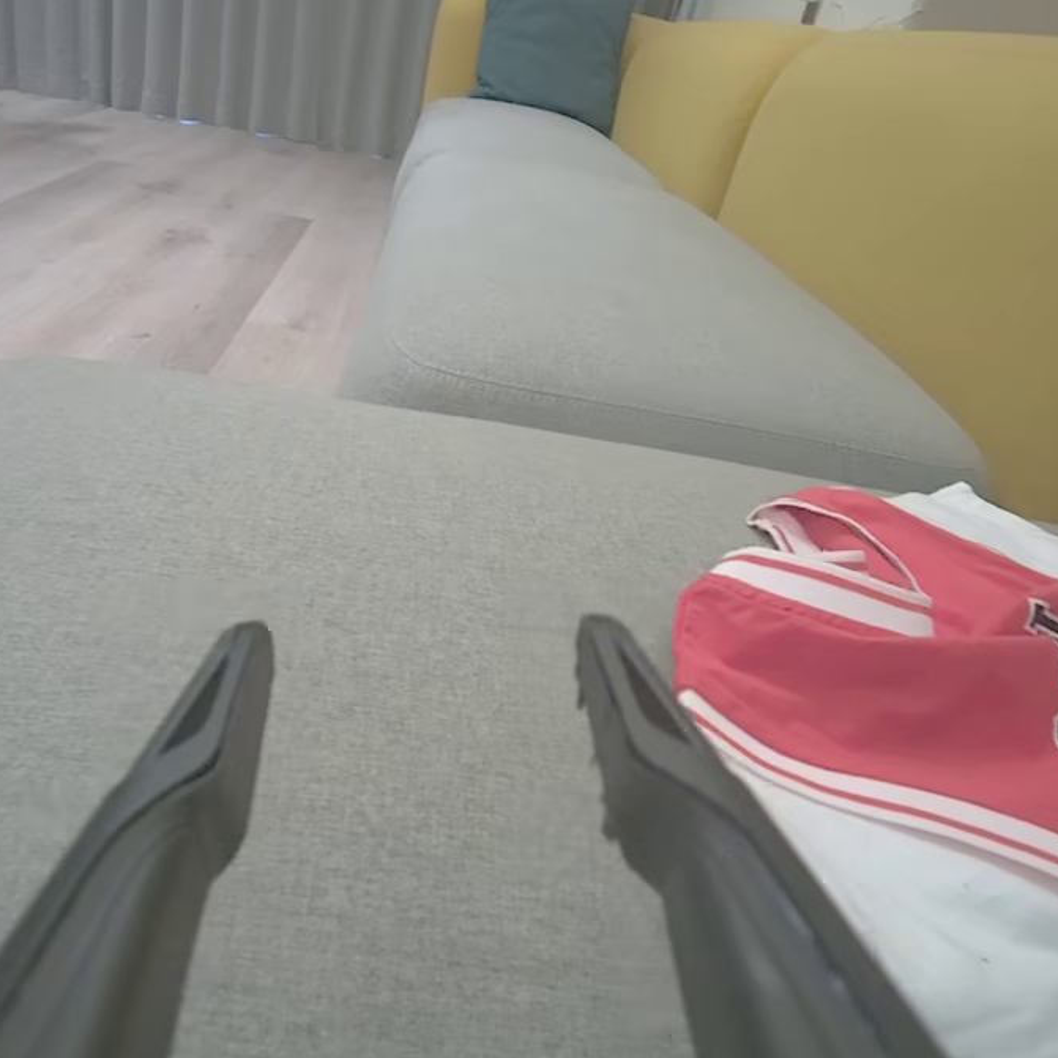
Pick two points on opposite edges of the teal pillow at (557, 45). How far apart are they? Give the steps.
Real size ~ 43.0 cm
Edges: (482, 32), (620, 57)
Size in pixels = sqrt((620 - 482)**2 + (57 - 32)**2) = 140 px
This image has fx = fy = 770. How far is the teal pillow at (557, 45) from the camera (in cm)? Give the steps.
Distance from the camera = focal length * real size / size in pixels = 770 * 43.0 / 140 = 236.5 cm
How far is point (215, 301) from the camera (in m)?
1.559
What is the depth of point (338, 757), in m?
0.222
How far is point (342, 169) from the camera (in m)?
2.936
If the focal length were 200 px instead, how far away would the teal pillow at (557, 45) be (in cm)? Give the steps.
Distance from the camera = focal length * real size / size in pixels = 200 * 43.0 / 140 = 61.4 cm
